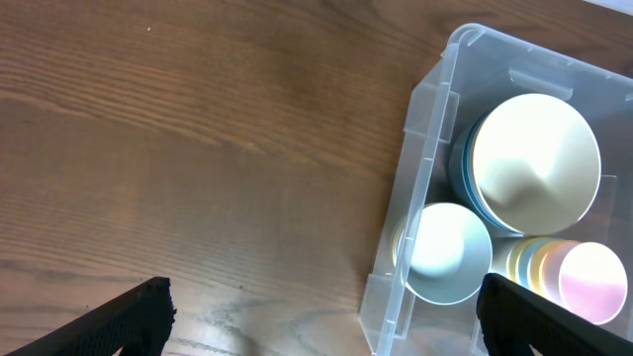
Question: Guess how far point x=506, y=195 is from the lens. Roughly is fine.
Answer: About 43 cm

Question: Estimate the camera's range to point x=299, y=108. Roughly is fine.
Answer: About 44 cm

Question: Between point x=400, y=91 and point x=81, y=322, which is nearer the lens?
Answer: Point x=81, y=322

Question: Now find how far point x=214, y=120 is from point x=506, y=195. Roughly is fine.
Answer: About 40 cm

